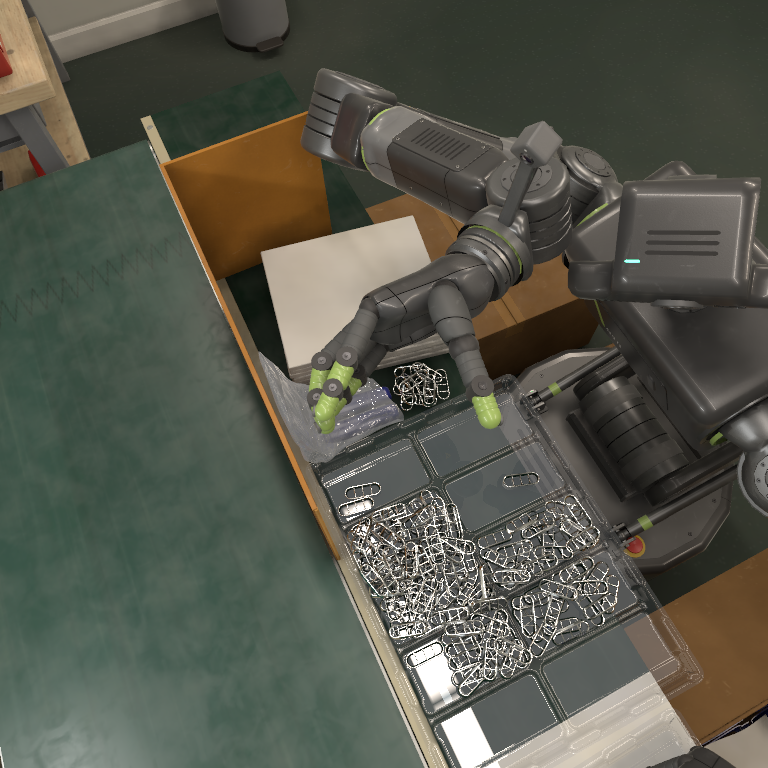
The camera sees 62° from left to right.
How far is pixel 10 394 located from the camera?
0.92m

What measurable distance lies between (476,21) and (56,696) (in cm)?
248.6

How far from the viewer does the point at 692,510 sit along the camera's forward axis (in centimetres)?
131.8

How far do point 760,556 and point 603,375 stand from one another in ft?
1.43

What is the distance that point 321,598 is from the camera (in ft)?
2.57

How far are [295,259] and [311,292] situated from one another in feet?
0.21

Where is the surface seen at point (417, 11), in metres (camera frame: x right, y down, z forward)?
(0.127, -1.408, 2.430)

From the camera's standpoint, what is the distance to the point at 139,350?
946 millimetres

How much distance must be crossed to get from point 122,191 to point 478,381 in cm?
86.8

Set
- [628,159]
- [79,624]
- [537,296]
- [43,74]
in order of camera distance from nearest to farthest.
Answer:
[79,624]
[43,74]
[537,296]
[628,159]

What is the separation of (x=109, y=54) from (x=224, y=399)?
2075 millimetres

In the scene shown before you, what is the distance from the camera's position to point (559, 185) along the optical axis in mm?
510

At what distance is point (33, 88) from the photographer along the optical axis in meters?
1.11

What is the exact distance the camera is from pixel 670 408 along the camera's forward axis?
2.707ft

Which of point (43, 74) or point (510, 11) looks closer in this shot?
point (43, 74)

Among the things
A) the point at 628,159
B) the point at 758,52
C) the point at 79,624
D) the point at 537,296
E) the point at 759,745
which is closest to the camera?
the point at 79,624

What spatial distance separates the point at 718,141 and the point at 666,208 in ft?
6.29

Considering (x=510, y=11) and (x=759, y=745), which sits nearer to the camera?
(x=759, y=745)

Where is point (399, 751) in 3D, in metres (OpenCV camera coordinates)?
(0.017, 0.406, 0.710)

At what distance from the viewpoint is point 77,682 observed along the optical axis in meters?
0.75

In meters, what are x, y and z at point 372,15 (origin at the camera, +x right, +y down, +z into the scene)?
(-0.043, -1.392, 2.428)

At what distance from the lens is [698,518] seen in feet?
4.30

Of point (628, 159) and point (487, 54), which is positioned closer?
point (628, 159)
